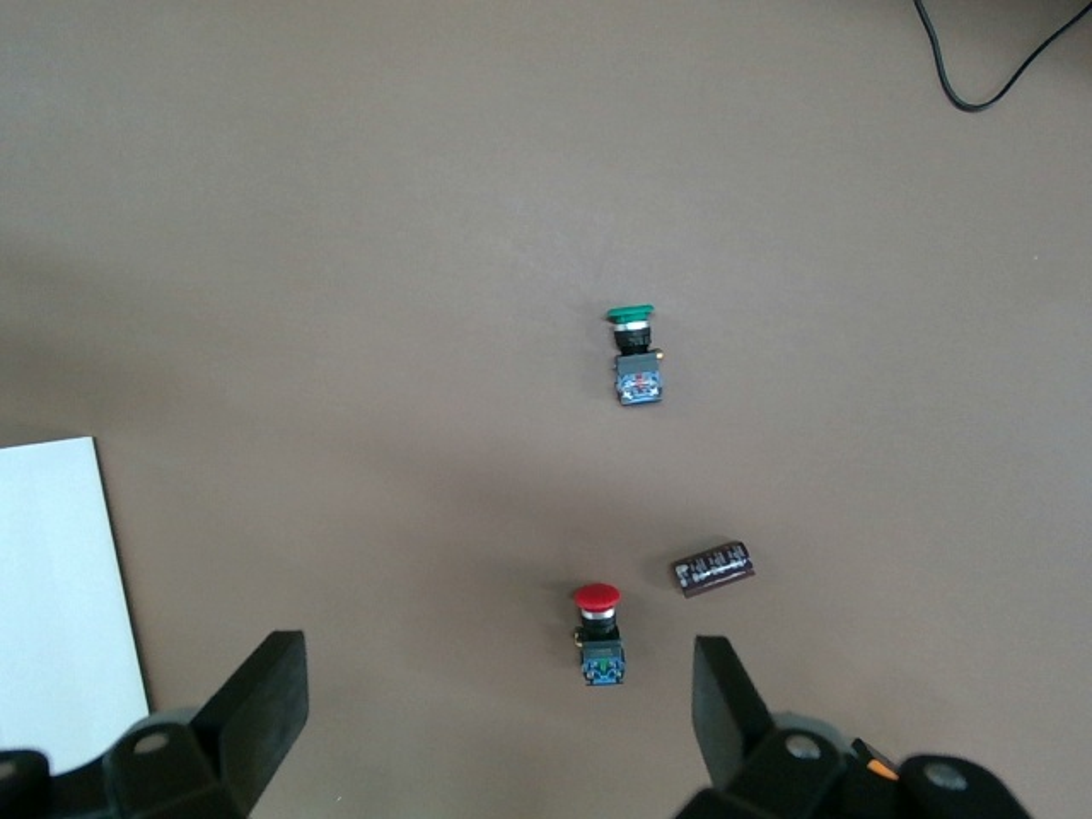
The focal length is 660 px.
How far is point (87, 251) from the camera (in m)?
0.569
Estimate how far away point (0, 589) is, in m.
0.462
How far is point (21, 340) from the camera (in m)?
0.578
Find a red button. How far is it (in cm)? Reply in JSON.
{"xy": [592, 598], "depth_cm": 54.9}
